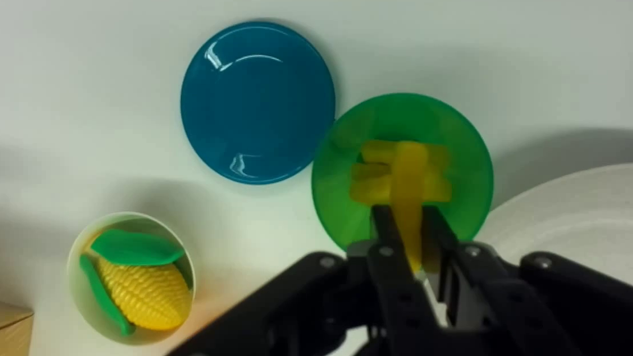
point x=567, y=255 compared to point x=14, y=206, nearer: point x=567, y=255
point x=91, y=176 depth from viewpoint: 29 cm
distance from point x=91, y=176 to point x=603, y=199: 32 cm
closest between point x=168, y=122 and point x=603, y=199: point x=603, y=199
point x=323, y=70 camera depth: 25 cm
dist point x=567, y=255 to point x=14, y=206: 36 cm
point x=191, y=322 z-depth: 28 cm
